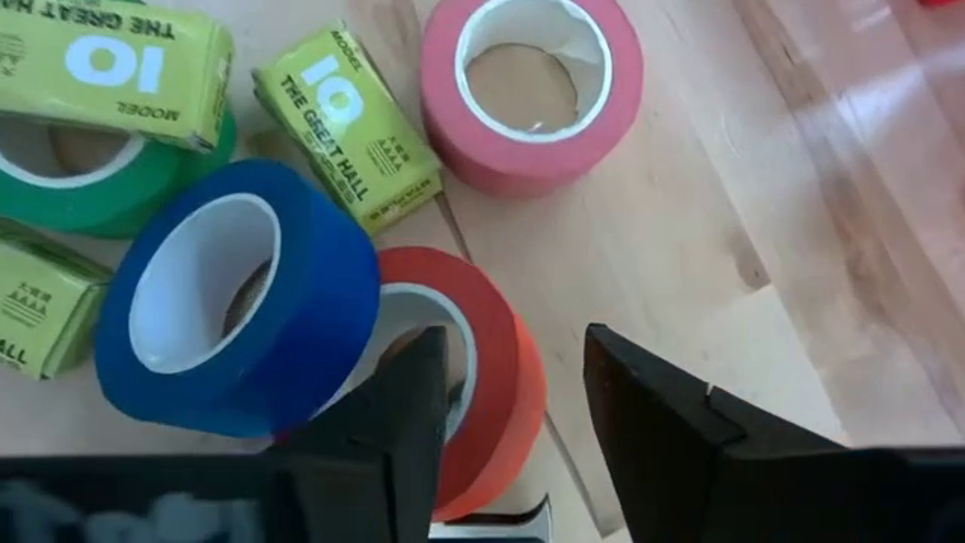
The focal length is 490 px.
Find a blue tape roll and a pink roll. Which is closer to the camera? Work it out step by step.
Blue tape roll: at (238, 385), depth ≈ 8.9 cm
Pink roll: at (514, 163), depth ≈ 13.0 cm
Comparison: 8.9 < 13.0
Closer: blue tape roll
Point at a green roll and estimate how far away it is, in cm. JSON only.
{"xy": [101, 202], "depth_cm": 11.7}
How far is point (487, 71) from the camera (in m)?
0.155
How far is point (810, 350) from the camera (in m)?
0.162
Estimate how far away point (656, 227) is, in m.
0.158
